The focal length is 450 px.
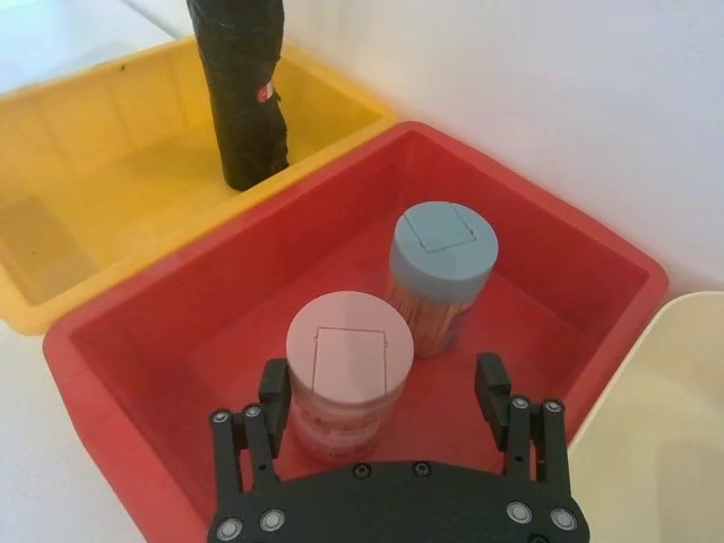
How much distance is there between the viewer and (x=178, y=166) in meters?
0.345

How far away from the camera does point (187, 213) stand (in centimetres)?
32.2

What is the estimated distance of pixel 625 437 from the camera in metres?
0.237

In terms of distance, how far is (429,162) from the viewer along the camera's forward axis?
29.9 centimetres

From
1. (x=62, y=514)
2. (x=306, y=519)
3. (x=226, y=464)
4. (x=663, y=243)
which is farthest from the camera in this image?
(x=663, y=243)

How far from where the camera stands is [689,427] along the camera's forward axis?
24.2 centimetres

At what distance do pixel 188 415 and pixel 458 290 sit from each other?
157 mm

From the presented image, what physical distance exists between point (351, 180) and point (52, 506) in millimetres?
231

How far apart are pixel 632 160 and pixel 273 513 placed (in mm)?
257

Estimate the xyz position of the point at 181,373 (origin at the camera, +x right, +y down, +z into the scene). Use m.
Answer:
(-0.103, 0.058, 0.249)

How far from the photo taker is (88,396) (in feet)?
0.569

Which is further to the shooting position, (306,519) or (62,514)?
(62,514)

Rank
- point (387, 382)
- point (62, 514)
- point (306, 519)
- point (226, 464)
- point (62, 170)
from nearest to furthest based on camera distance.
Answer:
point (306, 519) → point (226, 464) → point (387, 382) → point (62, 514) → point (62, 170)

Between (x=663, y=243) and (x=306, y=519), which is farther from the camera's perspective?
(x=663, y=243)

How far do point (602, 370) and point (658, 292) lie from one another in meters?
0.065

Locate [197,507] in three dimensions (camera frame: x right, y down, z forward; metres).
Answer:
(-0.059, 0.083, 0.156)

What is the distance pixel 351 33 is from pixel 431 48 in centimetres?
6.6

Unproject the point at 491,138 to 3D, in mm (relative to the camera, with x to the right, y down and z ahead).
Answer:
(86, -90, 299)

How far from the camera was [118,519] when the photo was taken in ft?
0.680

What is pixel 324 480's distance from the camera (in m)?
0.113

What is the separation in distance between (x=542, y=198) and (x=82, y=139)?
32.0 centimetres

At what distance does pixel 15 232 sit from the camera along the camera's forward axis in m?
0.301

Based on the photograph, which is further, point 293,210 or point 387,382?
point 293,210
